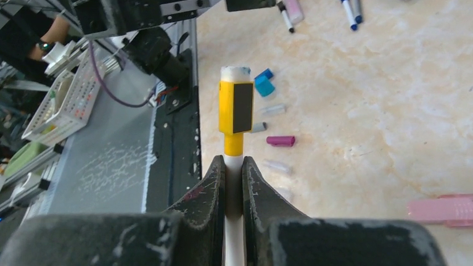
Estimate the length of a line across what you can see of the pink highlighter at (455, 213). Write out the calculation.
Physical span ≈ 2.8 cm
Endpoints: (455, 194), (456, 226)
Apparent span = sqrt((456 - 455)^2 + (226 - 194)^2) = 32 px
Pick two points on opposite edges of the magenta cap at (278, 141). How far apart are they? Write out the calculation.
Physical span ≈ 4.1 cm
Endpoints: (266, 141), (295, 141)
Apparent span = 295 - 266 = 29 px
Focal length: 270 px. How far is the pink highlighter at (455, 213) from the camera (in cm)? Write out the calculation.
Depth = focal length * physical span / apparent span = 270 * 2.8 / 32 = 23.6 cm
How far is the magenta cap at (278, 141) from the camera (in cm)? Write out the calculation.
Depth = focal length * physical span / apparent span = 270 * 4.1 / 29 = 38.2 cm
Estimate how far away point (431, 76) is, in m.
0.309
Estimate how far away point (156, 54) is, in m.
0.529
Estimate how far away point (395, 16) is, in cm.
38.2
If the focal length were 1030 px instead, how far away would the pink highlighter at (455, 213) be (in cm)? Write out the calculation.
Depth = focal length * physical span / apparent span = 1030 * 2.8 / 32 = 90.1 cm
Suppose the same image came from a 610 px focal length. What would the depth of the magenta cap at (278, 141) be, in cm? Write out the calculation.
Depth = focal length * physical span / apparent span = 610 * 4.1 / 29 = 86.2 cm
